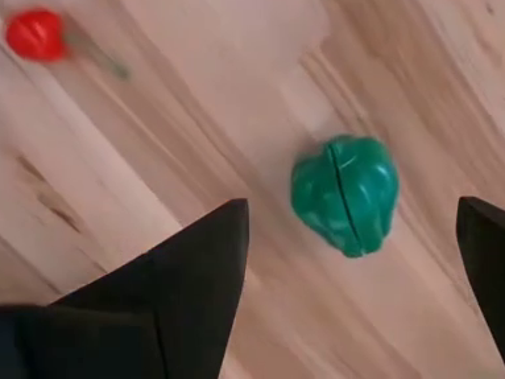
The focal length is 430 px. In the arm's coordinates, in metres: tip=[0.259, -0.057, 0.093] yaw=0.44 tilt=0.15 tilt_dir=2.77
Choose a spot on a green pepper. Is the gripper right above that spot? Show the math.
Green pepper: pixel (346, 194)
Going straight down, the gripper lands at: (362, 136)
Offset right in the image ≈ -0.007 m
Offset up in the image ≈ -0.019 m
Image right, in the arm's axes = (cos(yaw), sin(yaw)) = (cos(0.44), sin(0.44)) = (0.905, 0.426)
Image up, in the arm's axes = (-sin(yaw), cos(yaw)) = (-0.426, 0.905)
Move = offset right * image right + offset up * image up = -0.007 * (0.905, 0.426) + (-0.019) * (-0.426, 0.905) = (0.002, -0.020) m
New position = tip + move = (0.259, -0.057) + (0.002, -0.020) = (0.261, -0.077) m
Distance to move = sqrt(0.002^2 + (-0.020)^2) = 0.02010 m
Lined up (within 0.02 m)? 0.02010 >= 0.02, so no
